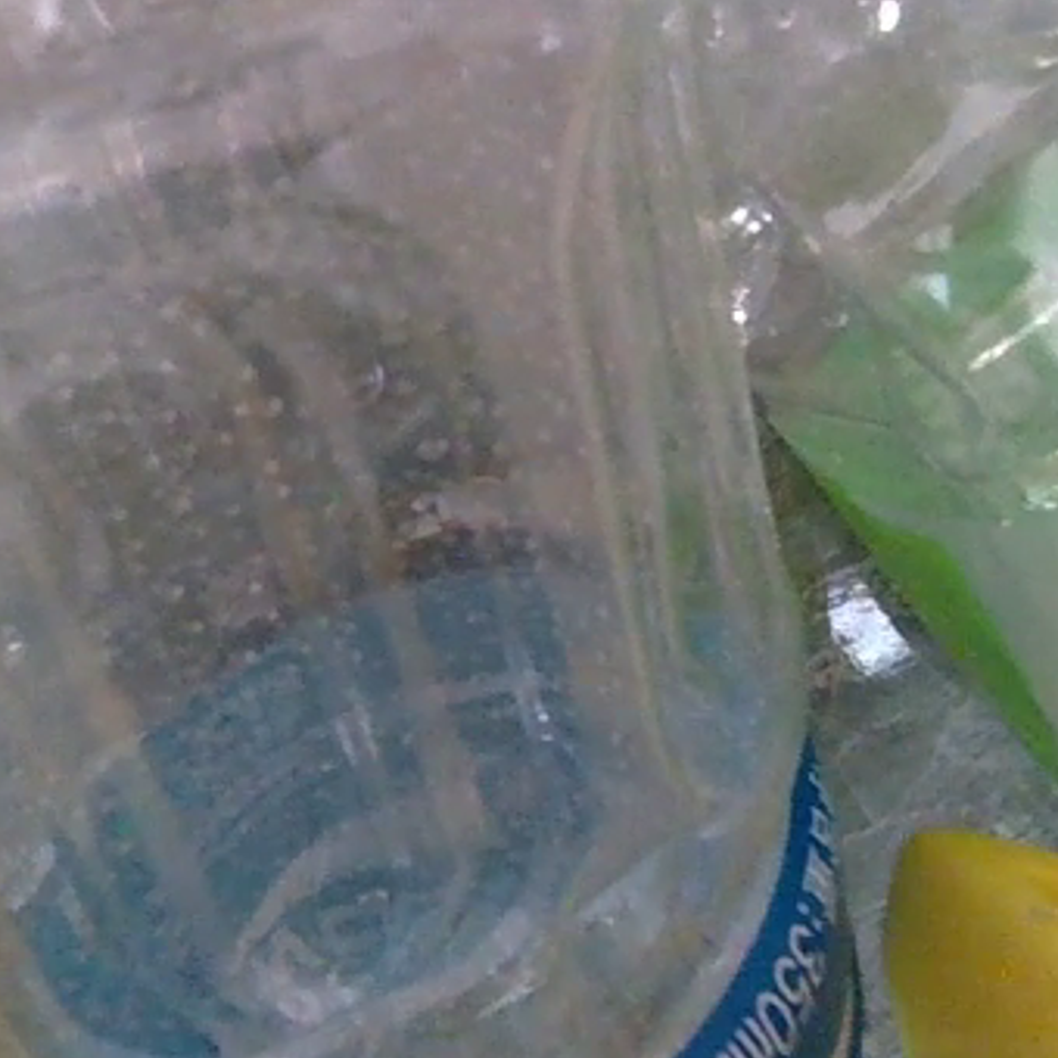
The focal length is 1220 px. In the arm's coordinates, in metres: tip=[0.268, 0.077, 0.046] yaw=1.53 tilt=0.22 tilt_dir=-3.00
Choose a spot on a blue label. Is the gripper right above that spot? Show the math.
Blue label: pixel (795, 1028)
Where the gripper would land: (446, 694)
Error right in the picture ≈ 0.026 m
Error up in the picture ≈ -0.007 m
Picture right, in the arm's axes = (cos(yaw), sin(yaw)) = (cos(1.53), sin(1.53)) = (0.041, 0.999)
Picture up, in the arm's axes = (-sin(yaw), cos(yaw)) = (-0.999, 0.041)
Move = error right · picture right + error up · picture up = 0.026 · (0.041, 0.999) + (-0.007) · (-0.999, 0.041) = (0.008, 0.026) m
New position = tip + move = (0.268, 0.077) + (0.008, 0.026) = (0.276, 0.103) m
Distance to move = √(0.008² + 0.026²) = 0.027 m
Lined up (within 0.02 m)? 0.027 ≥ 0.02, so no
